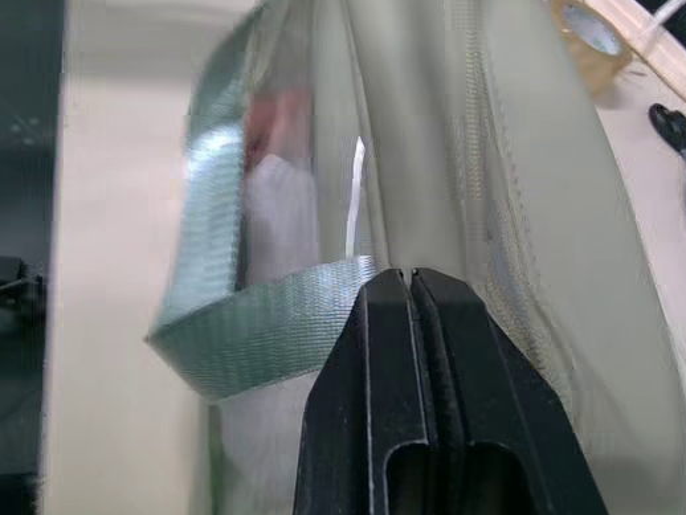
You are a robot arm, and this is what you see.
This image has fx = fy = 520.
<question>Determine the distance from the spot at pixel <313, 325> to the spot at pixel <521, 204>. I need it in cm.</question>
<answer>Close to 5.3 cm.</answer>
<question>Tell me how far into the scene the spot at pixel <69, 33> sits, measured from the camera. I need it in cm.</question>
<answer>Approximately 32.2 cm.</answer>
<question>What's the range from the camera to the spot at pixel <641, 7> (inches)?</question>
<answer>The depth is 22.1 in.</answer>
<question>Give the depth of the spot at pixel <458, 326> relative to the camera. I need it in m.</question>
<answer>0.072 m from the camera.</answer>
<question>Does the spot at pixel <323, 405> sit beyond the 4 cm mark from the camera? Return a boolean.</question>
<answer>True</answer>
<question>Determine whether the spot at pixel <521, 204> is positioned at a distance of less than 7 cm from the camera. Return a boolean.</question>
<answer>False</answer>
